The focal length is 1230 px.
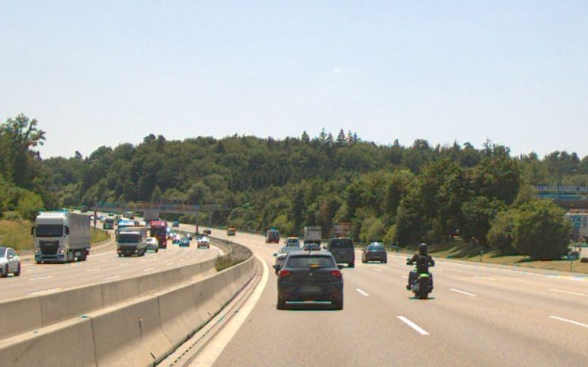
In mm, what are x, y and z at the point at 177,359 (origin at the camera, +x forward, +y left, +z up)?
(16879, 1596, -2309)

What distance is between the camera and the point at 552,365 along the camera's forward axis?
16.2m

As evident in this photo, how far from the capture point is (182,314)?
831 inches

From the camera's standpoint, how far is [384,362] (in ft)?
54.3

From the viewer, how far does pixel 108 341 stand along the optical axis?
13.0m

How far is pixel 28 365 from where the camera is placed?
9.25 meters

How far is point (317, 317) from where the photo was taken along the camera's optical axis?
1058 inches

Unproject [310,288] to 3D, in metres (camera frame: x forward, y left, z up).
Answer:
(29.45, -0.40, -2.40)

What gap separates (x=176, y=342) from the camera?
18582 mm

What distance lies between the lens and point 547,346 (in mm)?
19114

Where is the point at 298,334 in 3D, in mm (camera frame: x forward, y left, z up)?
(21738, -87, -2556)

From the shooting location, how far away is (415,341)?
793 inches
